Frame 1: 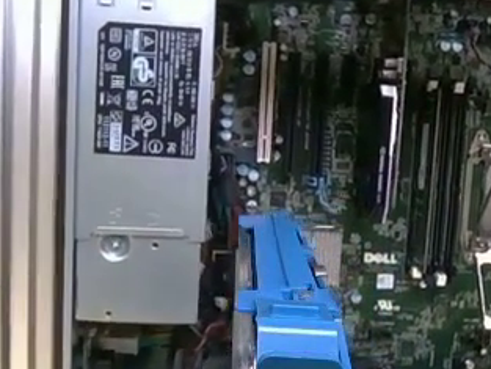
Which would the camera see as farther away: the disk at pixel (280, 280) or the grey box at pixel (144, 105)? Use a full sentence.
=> As for the disk at pixel (280, 280) and the grey box at pixel (144, 105), the farther away is the grey box.
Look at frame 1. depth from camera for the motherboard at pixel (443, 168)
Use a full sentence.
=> The distance from the camera to the motherboard at pixel (443, 168) is 471 mm.
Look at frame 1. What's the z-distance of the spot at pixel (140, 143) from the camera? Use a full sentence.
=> The photo places the spot at pixel (140, 143) at a depth of 310 mm.
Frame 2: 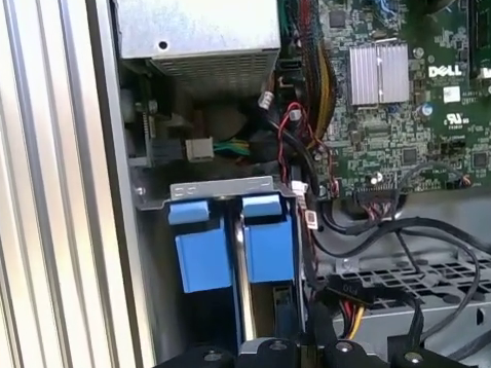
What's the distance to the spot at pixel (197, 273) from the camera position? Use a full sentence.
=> Measured from the camera, the spot at pixel (197, 273) is 179 mm away.
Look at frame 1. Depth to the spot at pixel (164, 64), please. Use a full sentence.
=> The scene depth at the spot at pixel (164, 64) is 308 mm.
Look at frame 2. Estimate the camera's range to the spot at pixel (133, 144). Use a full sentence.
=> The spot at pixel (133, 144) is at a depth of 186 mm.
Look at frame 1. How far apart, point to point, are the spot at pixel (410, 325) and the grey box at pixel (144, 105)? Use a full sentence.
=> The spot at pixel (410, 325) and the grey box at pixel (144, 105) sit about 293 mm from each other.
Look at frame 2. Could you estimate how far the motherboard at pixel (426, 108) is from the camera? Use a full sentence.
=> From where the picture was taken, the motherboard at pixel (426, 108) is about 303 mm away.
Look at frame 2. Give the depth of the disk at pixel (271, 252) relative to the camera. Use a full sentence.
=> Looking through the camera, the disk at pixel (271, 252) is about 179 mm away.
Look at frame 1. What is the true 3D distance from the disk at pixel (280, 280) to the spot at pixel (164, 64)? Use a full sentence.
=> distance from the disk at pixel (280, 280) to the spot at pixel (164, 64) is roughly 174 mm
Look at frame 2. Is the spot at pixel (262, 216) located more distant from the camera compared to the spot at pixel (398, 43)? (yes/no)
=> No.
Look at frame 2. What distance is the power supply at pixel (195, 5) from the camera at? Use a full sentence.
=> Relative to the camera, the power supply at pixel (195, 5) sits at a depth of 161 mm.
